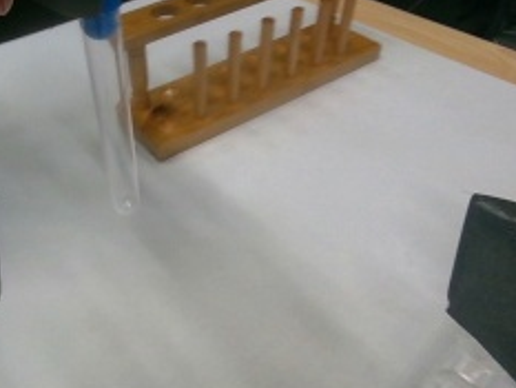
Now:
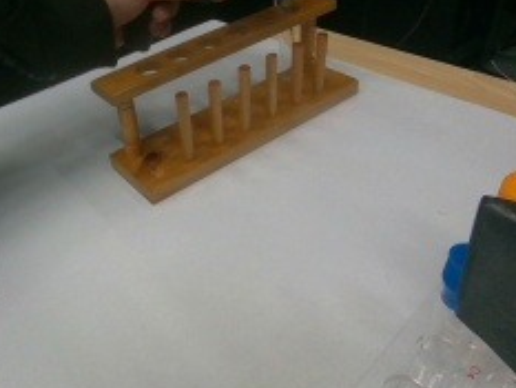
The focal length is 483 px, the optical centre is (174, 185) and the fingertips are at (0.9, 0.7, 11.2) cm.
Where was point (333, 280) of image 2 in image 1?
[352, 256]
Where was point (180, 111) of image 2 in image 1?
[196, 63]
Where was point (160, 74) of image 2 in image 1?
[177, 19]
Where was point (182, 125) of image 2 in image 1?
[197, 78]
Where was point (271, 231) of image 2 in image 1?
[286, 199]
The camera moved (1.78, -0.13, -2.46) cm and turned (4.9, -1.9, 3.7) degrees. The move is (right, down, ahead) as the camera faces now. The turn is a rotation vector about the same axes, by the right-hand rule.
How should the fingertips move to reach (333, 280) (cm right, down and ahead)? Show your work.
Same point in image 1: (352, 256)
Lens distortion: small
With the camera's turn undone = (352, 256) rotated by (-4.9, 1.9, -3.7) degrees = (379, 287)
Parallax in x = 379 - 333 = 46 px
Pixels from centre = 379 - 174 = 205 px
Depth = (focal length * move right - pixels from centre * move ahead) / parallax = (483 * 1.78 - 205 * (-2.46)) / 46 = (859.74 - (-504.3)) / 46 = 1364.04 / 46 = 29.7 cm
Right of the camera = (x - centre x) * depth / focal length = (333 - 174) * 29.7 / 483 = 9.8 cm
Down from the camera = (y - centre y) * depth / focal length = (280 - 185) * 29.7 / 483 = 5.8 cm
Offset = (right, down, depth) - fingertips = (9.8, 5.8, 29.7) - (0.9, 0.7, 11.2) = (8.9, 5.1, 18.5) cm
Between the fingers? no
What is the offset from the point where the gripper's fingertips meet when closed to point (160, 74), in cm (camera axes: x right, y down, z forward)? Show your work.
Same point in image 1: (177, 19)
Lens distortion: small
With the camera's turn undone = (177, 19) rotated by (-4.9, 1.9, -3.7) degrees = (184, 64)
Parallax in x = 184 - 160 = 24 px
Pixels from centre = 184 - 174 = 10 px
Depth = (focal length * move right - pixels from centre * move ahead) / parallax = (483 * 1.78 - 10 * (-2.46)) / 24 = (859.74 - (-24.6)) / 24 = 884.34 / 24 = 36.8 cm
Right of the camera = (x - centre x) * depth / focal length = (160 - 174) * 36.8 / 483 = -1.1 cm
Down from the camera = (y - centre y) * depth / focal length = (74 - 185) * 36.8 / 483 = -8.5 cm
Offset = (right, down, depth) - fingertips = (-1.1, -8.5, 36.8) - (0.9, 0.7, 11.2) = (-2.0, -9.2, 25.6) cm
Between the fingers? no
